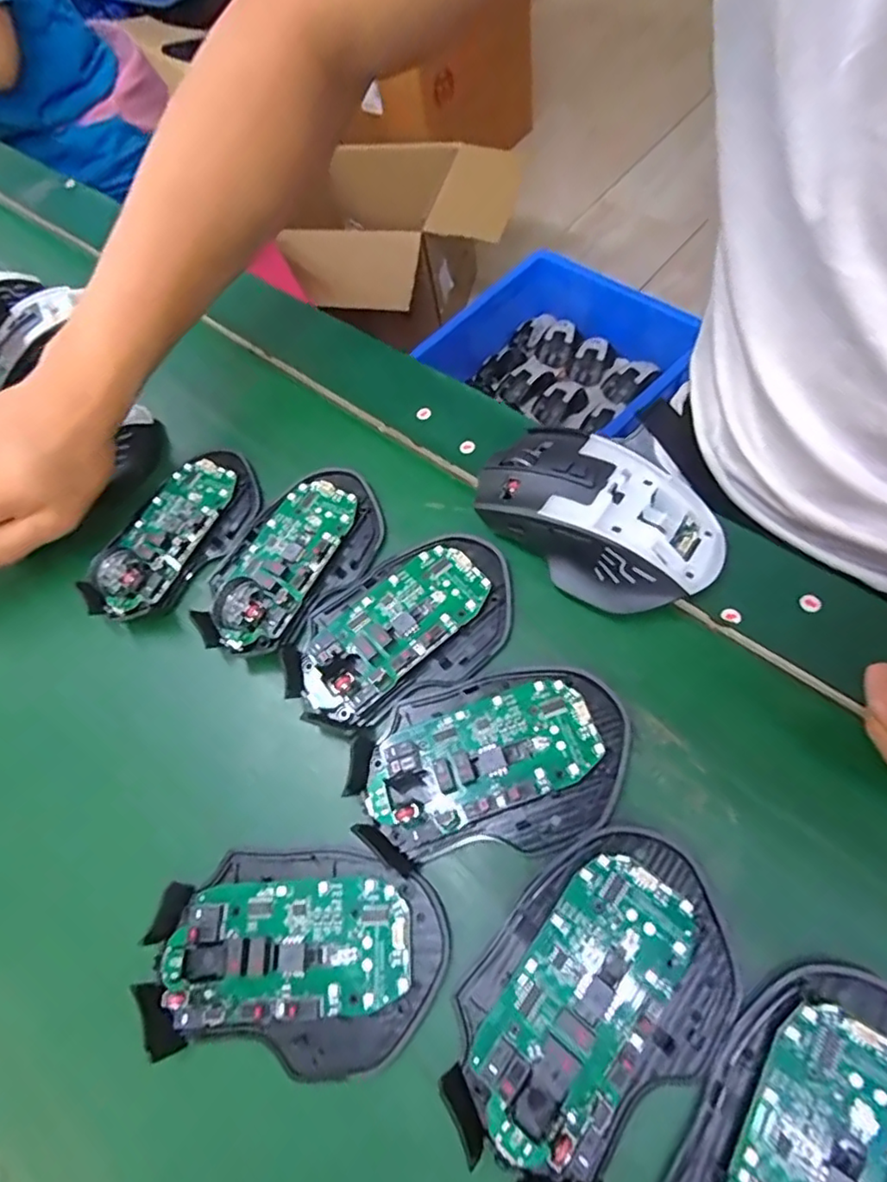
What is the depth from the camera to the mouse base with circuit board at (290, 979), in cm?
22.8
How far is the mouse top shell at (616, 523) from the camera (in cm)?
27.6
